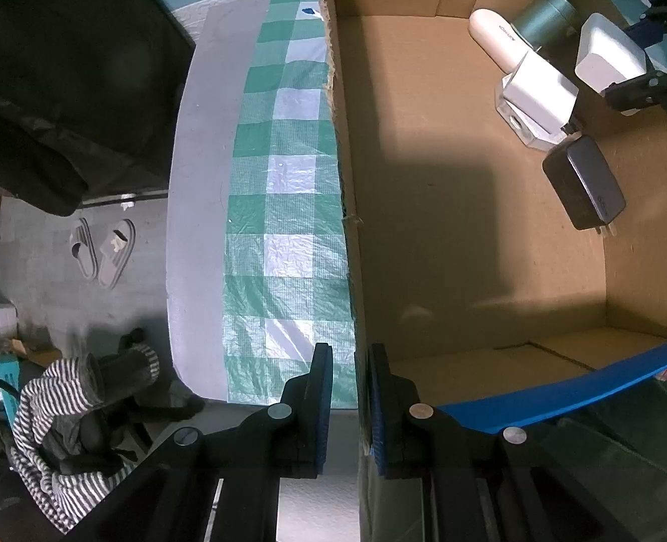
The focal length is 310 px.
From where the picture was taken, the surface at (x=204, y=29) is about 22.4 centimetres away.
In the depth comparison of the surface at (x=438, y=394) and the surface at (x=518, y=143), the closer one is the surface at (x=438, y=394).
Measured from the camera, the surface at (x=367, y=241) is 20.7 centimetres away.
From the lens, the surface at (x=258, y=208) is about 21.7 centimetres away.
